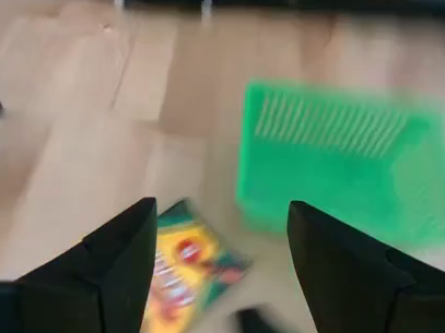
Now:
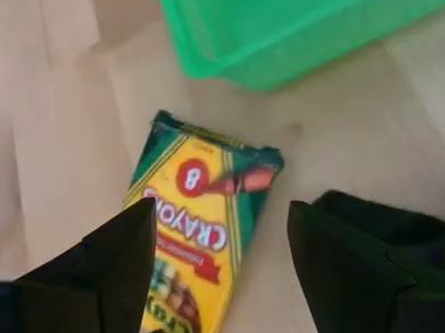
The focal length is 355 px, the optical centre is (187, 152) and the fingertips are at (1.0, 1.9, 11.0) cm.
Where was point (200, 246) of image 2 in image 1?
[170, 297]
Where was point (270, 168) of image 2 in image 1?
[239, 272]
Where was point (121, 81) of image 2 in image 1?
[160, 158]
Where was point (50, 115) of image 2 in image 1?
[91, 143]
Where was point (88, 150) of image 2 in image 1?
[108, 187]
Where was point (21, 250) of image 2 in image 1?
[5, 224]
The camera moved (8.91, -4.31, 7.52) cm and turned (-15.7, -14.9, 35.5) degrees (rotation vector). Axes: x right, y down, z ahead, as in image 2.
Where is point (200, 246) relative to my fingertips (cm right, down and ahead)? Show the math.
In image 1: (170, 297)
Lens distortion: small
Without the rotation = (170, 297) rotated by (15.7, 14.9, -35.5) degrees = (314, 158)
Disparity in x = 314 − 200 = 114 px
Pixels from centre = 314 − 187 = 127 px
Depth = (focal length × move right − pixels from centre × move ahead) ÷ disparity = (355 × 8.91 − 127 × 7.52) ÷ 114 = (3163.05 − 955.04) ÷ 114 = 2208.01 ÷ 114 = 19.4 cm
Right of the camera = (x − centre x) × depth ÷ focal length = (200 − 187) × 19.4 ÷ 355 = 0.7 cm
Down from the camera = (y − centre y) × depth ÷ focal length = (246 − 152) × 19.4 ÷ 355 = 5.1 cm
Offset = (right, down, depth) − fingertips = (0.7, 5.1, 19.4) − (1.0, 1.9, 11.0) = (-0.3, 3.2, 8.4) cm
Would the fingertips close on that exact spot? no
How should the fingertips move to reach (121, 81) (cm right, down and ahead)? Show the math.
In image 1: (160, 158)
Lens distortion: small
Without the rotation = (160, 158) rotated by (15.7, 14.9, -35.5) degrees = (227, 51)
Disparity in x = 227 − 121 = 106 px
Pixels from centre = 227 − 187 = 40 px
Depth = (focal length × move right − pixels from centre × move ahead) ÷ disparity = (355 × 8.91 − 40 × 7.52) ÷ 106 = (3163.05 − 300.8) ÷ 106 = 2862.25 ÷ 106 = 27.0 cm
Right of the camera = (x − centre x) × depth ÷ focal length = (121 − 187) × 27.0 ÷ 355 = -5.0 cm
Down from the camera = (y − centre y) × depth ÷ focal length = (81 − 152) × 27.0 ÷ 355 = -5.4 cm
Offset = (right, down, depth) − fingertips = (-5.0, -5.4, 27.0) − (1.0, 1.9, 11.0) = (-6.0, -7.3, 16.0) cm
Would the fingertips close on that exact spot? no
